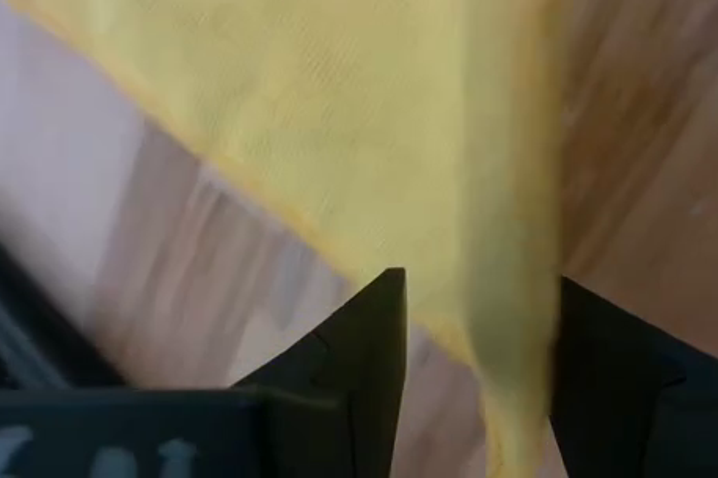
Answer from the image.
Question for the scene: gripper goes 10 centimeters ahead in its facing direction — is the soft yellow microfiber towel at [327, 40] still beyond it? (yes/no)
No
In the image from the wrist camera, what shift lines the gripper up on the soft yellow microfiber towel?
Left 3.6 centimeters and up 4.9 centimeters
